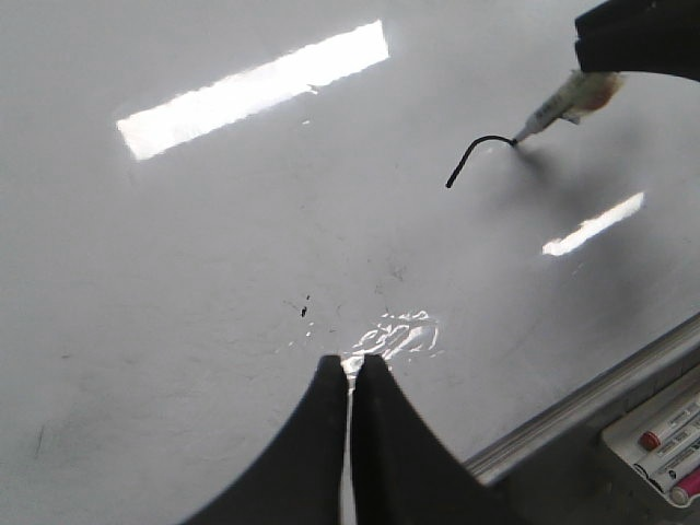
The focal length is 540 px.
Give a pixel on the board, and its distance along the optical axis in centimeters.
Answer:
(220,275), 32.0 centimeters

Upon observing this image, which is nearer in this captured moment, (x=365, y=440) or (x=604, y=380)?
(x=365, y=440)

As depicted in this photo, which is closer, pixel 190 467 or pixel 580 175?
pixel 190 467

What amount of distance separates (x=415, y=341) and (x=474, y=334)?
4.1cm

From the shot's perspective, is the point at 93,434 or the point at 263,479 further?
the point at 93,434

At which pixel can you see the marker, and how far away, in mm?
[557,108], 363 mm

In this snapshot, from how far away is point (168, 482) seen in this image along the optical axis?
0.947ft

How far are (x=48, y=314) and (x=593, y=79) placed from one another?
340 millimetres

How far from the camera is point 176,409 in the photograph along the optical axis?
0.976 feet

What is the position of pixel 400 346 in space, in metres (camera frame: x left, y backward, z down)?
(-0.032, -0.338, 0.066)

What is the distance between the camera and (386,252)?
350 millimetres

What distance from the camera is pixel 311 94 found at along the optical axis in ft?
1.186

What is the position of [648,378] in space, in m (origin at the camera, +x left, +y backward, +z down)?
(-0.206, -0.377, 0.095)

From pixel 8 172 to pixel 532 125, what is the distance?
33.7 centimetres

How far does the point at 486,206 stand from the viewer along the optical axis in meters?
0.376

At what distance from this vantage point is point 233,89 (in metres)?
0.349

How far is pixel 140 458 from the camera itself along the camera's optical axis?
28.8 cm

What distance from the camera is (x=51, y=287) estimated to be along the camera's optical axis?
0.297 meters
